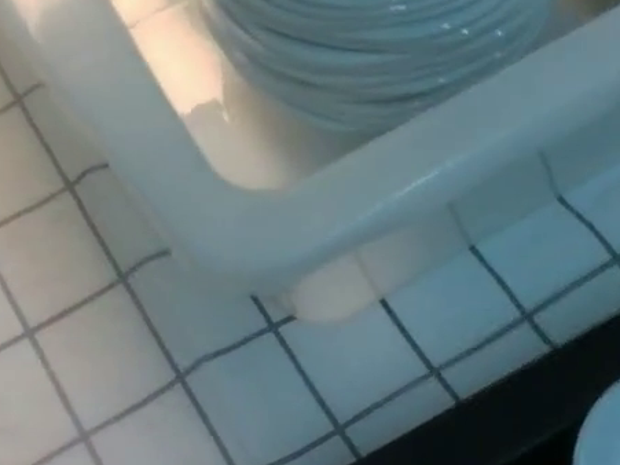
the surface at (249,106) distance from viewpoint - 0.49m
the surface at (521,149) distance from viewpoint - 0.33m
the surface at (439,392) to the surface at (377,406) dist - 0.02m
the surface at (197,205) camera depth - 0.32m
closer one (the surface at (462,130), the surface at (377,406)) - the surface at (462,130)
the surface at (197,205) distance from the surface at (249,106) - 0.17m
